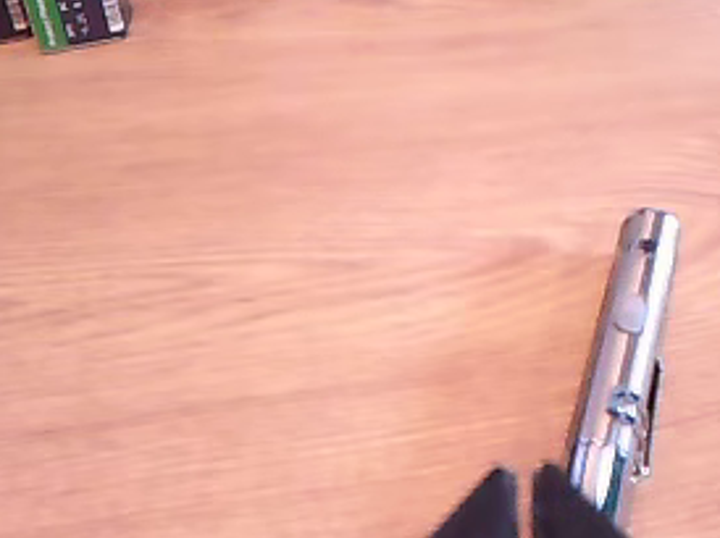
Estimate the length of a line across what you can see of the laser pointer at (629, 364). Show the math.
Actual size ≈ 1.8 cm
Edge pixels: (591, 357), (661, 370)
Size in pixels = √((661 - 591)² + (370 - 357)²) = 71 px
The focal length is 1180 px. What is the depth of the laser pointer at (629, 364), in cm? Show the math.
Depth = focal length · actual size / size in pixels = 1180 · 1.8 / 71 = 29.9 cm
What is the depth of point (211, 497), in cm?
27.7
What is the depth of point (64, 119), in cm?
40.4
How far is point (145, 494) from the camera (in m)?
0.278
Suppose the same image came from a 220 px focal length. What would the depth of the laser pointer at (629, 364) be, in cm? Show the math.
Depth = focal length · actual size / size in pixels = 220 · 1.8 / 71 = 5.6 cm
